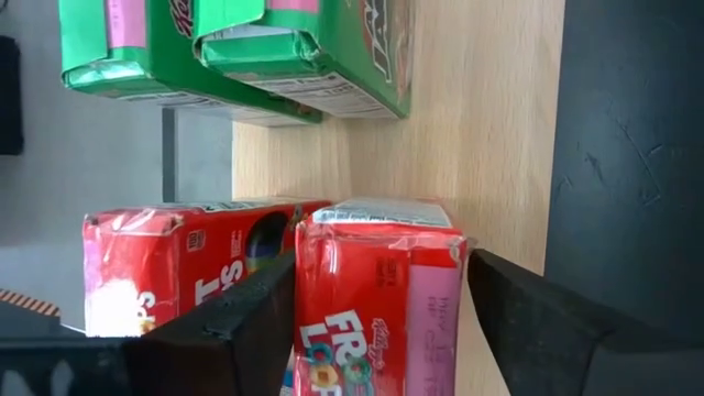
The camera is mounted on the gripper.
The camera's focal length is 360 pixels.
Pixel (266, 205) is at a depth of 0.16 m.
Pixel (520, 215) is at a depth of 0.18 m.
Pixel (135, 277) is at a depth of 0.11 m.
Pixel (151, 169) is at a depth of 1.53 m.
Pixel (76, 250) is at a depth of 1.75 m.
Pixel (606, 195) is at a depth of 0.29 m.
